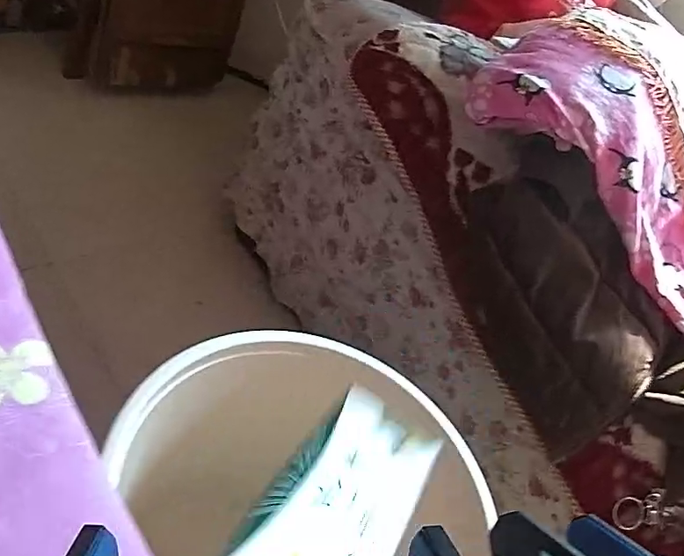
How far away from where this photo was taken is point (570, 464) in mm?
499

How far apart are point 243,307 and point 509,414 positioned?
0.476 meters

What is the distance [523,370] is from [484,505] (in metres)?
0.211

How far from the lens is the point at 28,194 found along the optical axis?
0.833 metres

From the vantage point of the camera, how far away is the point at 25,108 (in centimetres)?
100.8

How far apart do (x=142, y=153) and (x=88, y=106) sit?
0.725 ft

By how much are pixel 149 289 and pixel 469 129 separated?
52.7cm

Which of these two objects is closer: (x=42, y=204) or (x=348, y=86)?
(x=348, y=86)

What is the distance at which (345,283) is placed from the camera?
767 mm

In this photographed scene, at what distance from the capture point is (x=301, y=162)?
2.631 ft

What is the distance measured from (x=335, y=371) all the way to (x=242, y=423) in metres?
0.086

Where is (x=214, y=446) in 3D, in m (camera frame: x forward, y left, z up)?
(0.405, 0.100, -0.133)

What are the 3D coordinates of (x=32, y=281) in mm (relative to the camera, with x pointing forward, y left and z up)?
(711, 453, 11)

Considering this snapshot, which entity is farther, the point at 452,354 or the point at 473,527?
the point at 452,354

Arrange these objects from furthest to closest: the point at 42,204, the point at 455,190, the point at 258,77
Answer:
the point at 258,77, the point at 42,204, the point at 455,190

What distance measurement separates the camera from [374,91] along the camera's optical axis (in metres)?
0.619

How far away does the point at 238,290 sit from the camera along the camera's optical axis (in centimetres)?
89.5

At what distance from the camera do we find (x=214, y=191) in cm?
106.8

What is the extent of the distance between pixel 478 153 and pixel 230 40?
960 mm

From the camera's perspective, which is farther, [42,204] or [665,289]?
[42,204]

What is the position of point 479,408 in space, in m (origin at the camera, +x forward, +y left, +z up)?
(0.600, -0.162, -0.144)

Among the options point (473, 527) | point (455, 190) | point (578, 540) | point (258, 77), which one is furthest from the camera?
point (258, 77)

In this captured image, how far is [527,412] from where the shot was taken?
1.732ft
